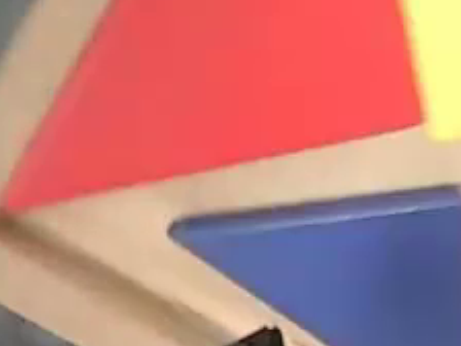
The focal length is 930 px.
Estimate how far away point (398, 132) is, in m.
0.156
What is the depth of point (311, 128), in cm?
15.4
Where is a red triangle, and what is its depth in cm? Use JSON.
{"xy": [247, 40], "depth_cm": 14.8}
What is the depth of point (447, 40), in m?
0.150
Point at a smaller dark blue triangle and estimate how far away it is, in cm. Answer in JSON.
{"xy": [371, 274], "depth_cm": 16.3}
